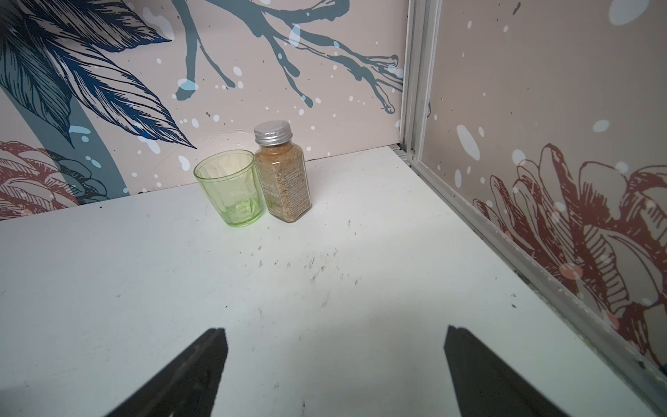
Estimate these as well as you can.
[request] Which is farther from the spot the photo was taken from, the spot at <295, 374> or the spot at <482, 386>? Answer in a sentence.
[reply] The spot at <295, 374> is the farther one.
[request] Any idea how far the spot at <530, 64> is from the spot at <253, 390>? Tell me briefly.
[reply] Around 398 mm, point to point.
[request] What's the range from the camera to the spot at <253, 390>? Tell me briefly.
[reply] 176 mm, roughly.
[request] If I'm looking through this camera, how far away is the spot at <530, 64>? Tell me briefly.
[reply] Roughly 257 mm from the viewpoint.
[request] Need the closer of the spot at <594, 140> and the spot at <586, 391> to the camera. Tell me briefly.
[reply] Going with the spot at <586, 391>.
